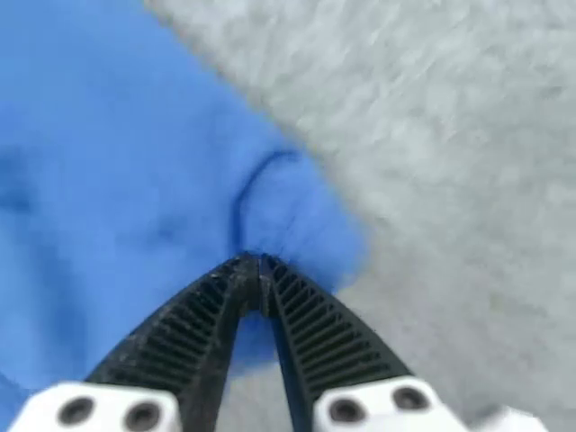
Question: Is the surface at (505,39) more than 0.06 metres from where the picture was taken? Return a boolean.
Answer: True

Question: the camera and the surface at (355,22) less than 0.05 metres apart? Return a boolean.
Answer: False

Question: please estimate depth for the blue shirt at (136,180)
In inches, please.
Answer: 5.3 inches

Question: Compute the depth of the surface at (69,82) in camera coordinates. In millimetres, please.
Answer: 127 millimetres

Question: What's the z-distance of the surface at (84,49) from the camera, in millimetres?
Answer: 125 millimetres

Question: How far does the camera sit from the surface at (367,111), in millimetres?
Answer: 142 millimetres

